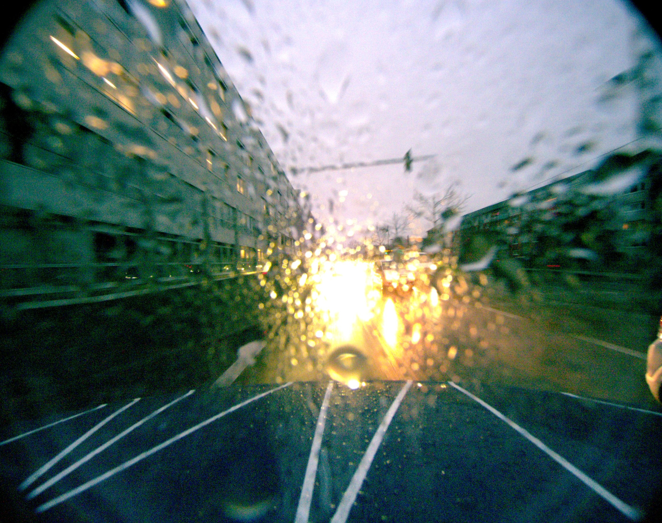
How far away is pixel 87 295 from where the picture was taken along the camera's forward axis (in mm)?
8879

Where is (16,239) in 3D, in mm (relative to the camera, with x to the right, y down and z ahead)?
(-11045, -868, 8145)

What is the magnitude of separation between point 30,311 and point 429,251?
81.6ft

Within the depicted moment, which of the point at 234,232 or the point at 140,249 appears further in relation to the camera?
the point at 234,232

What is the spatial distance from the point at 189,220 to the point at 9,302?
876 cm

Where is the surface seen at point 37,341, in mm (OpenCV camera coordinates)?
(-6868, 1790, 5422)

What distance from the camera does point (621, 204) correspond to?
3544 centimetres

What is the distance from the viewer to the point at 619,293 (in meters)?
2.25

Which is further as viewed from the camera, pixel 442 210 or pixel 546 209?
pixel 442 210

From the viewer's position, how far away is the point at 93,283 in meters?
9.30

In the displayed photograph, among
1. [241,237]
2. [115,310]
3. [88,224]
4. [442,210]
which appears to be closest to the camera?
[115,310]

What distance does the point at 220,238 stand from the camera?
19321 millimetres

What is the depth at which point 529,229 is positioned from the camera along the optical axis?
930 centimetres

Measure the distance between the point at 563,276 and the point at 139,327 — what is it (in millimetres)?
25557

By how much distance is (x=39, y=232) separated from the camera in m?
8.42

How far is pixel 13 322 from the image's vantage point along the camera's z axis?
6798 mm

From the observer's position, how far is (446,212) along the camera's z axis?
19.8 metres

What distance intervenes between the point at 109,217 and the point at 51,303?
3.75 meters

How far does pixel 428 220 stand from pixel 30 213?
2194cm

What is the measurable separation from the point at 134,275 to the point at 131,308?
11.1 feet

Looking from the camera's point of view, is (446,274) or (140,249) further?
(446,274)

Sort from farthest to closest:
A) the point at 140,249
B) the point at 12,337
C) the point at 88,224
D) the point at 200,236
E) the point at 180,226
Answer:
1. the point at 200,236
2. the point at 180,226
3. the point at 140,249
4. the point at 88,224
5. the point at 12,337

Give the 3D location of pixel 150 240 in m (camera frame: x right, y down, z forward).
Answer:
(-9.24, -1.20, 11.79)
